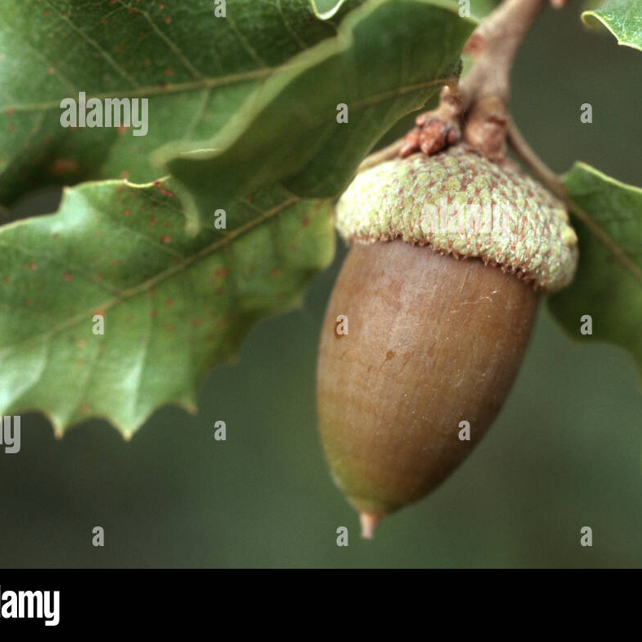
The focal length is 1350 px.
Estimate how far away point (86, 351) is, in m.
0.103
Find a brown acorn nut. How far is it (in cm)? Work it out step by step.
Location: (432, 317)
Opposite edges: (365, 536), (486, 159)
Span in the image = sqrt((486 - 365)**2 + (536 - 159)**2) = 396 px
Real span ~ 2.8 cm
Depth = focal length * real span / span in the image = 1350 * 2.8 / 396 = 9.5 cm
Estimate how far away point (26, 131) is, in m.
0.098
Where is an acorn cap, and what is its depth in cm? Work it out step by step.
Location: (464, 212)
Opposite edges: (349, 187), (578, 240)
Span in the image = sqrt((578 - 349)**2 + (240 - 187)**2) = 235 px
Real span ~ 1.7 cm
Depth = focal length * real span / span in the image = 1350 * 1.7 / 235 = 9.8 cm
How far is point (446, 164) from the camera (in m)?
0.097
